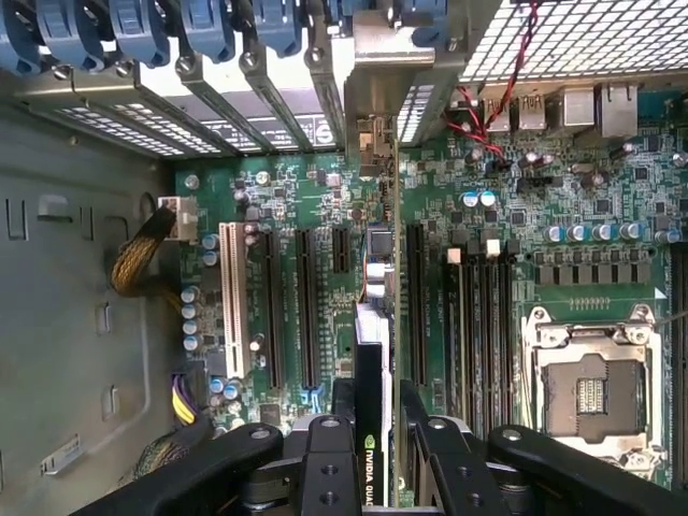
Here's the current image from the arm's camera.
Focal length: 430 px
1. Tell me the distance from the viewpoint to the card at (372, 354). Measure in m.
0.139 m
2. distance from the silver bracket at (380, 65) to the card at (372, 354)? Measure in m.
0.088 m
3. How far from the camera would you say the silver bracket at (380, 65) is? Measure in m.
0.119 m
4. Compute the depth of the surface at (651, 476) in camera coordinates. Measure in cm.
23.4 cm
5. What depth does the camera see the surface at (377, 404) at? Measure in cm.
13.7 cm
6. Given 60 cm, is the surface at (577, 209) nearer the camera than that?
yes
